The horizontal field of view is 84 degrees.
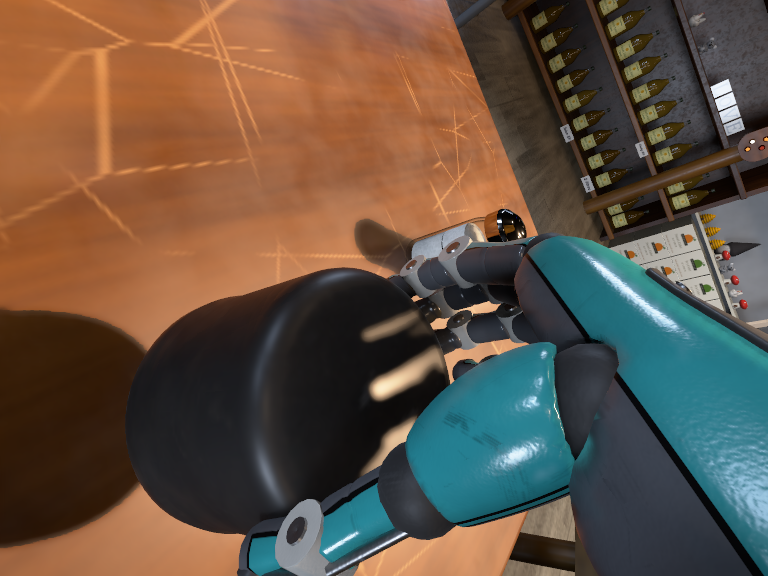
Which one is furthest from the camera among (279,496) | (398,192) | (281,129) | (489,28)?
(489,28)

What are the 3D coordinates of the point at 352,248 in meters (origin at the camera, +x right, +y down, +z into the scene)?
(-0.021, -0.027, 0.288)

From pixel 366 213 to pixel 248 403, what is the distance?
0.239 metres

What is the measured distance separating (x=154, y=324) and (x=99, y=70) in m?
0.119

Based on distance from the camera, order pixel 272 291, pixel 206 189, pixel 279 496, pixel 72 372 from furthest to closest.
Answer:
1. pixel 206 189
2. pixel 72 372
3. pixel 272 291
4. pixel 279 496

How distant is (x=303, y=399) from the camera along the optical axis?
0.087 metres

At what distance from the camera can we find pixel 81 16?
0.193 m

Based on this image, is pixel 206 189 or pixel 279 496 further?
pixel 206 189

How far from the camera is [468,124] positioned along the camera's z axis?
0.487 m

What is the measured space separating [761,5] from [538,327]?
4.805 metres

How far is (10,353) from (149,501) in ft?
0.241

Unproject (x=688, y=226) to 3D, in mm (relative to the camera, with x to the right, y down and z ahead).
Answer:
(2620, -529, 3638)

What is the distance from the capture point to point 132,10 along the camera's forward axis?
0.212 m

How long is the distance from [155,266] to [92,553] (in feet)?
0.362

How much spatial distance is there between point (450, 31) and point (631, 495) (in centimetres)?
58.6

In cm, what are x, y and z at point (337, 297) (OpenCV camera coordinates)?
(-1.1, 0.2, 10.0)

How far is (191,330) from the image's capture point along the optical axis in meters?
0.117

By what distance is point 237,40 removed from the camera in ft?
0.850

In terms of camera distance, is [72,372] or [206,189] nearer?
[72,372]

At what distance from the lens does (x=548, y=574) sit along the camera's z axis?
5.818ft

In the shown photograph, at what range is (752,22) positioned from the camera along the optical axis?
330.7cm

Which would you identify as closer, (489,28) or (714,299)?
(489,28)

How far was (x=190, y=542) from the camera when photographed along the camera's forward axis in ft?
0.561
